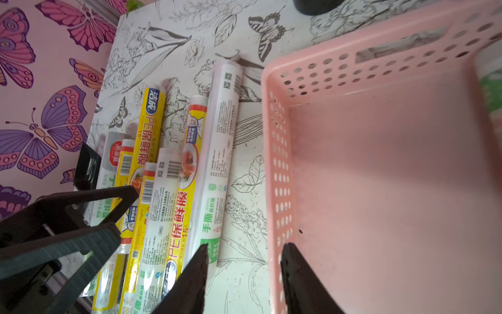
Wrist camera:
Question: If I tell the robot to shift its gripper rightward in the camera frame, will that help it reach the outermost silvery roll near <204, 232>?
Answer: No.

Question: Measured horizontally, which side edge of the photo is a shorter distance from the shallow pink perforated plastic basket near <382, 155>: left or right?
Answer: Right.

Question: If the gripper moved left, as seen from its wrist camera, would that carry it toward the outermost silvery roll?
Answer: Yes.

